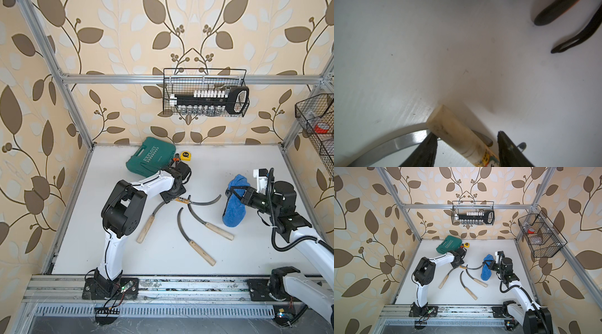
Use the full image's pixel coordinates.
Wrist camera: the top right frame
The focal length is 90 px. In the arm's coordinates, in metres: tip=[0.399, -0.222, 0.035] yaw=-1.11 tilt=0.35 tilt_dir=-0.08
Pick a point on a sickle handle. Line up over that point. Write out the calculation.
Sickle handle: at (448, 124)
Going straight down, the gripper lands at: (467, 136)
Error right in the picture ≈ -0.018 m
Error up in the picture ≈ 0.020 m
Picture right, in the arm's axes = (cos(yaw), sin(yaw)) = (cos(-1.11), sin(-1.11)) = (0.445, -0.896)
Picture up, in the arm's axes = (-sin(yaw), cos(yaw)) = (0.896, 0.445)
Move = error right * picture right + error up * picture up = -0.018 * (0.445, -0.896) + 0.020 * (0.896, 0.445) = (0.010, 0.025) m
New position = tip + move = (0.399, -0.222) + (0.010, 0.025) = (0.409, -0.197) m
Distance to move = sqrt(0.010^2 + 0.025^2) = 0.027 m
Lined up already (within 0.02 m)? 0.027 >= 0.02, so no
